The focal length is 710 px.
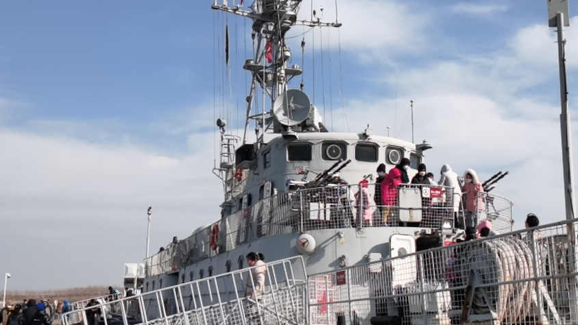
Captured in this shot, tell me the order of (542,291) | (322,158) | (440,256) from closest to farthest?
(542,291), (440,256), (322,158)

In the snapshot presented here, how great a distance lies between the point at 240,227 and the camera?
18177 millimetres

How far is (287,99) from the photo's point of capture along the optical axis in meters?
21.6

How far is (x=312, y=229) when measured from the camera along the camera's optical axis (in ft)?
46.9

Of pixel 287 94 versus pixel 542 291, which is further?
pixel 287 94

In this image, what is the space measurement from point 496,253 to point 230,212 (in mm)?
15140

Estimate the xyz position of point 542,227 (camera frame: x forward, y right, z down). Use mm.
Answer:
(6822, 2499, 639)

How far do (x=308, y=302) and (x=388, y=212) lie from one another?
3826 millimetres

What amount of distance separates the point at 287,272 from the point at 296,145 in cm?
483

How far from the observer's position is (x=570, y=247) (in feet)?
21.4

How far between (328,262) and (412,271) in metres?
4.49

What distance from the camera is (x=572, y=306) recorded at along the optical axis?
21.3 ft

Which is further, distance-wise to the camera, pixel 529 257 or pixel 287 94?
pixel 287 94

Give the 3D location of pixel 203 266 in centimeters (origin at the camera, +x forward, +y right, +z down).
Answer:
(2091, -244, 304)

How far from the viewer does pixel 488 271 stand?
7.73 m

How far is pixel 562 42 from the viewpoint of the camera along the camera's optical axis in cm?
916

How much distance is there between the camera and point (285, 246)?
14614 millimetres

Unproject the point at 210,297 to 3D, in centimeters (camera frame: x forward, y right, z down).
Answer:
(1504, -163, 285)

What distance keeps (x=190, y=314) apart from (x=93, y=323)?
1466 centimetres

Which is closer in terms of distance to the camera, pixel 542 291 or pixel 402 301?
pixel 542 291

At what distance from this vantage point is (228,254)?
18363 mm

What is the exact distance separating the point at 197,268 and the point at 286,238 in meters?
7.92

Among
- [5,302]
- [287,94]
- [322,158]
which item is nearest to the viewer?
[322,158]
